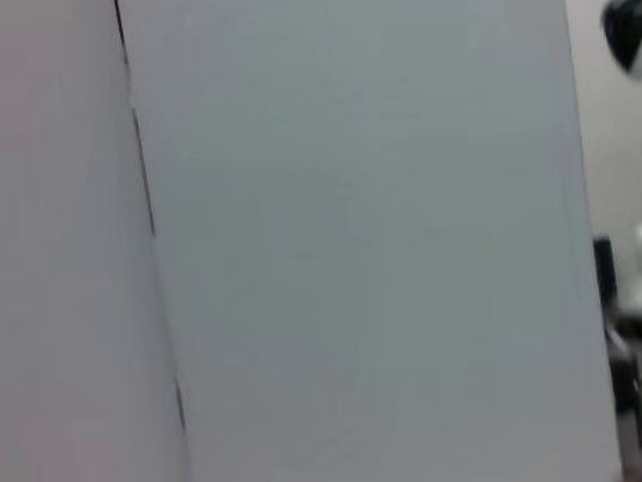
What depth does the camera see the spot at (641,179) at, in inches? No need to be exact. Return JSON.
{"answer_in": 98}
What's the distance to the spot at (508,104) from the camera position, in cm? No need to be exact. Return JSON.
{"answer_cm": 72}
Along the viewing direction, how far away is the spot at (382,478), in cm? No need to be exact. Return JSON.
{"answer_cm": 80}
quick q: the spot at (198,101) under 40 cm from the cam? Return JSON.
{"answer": false}
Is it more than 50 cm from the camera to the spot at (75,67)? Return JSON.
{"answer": true}
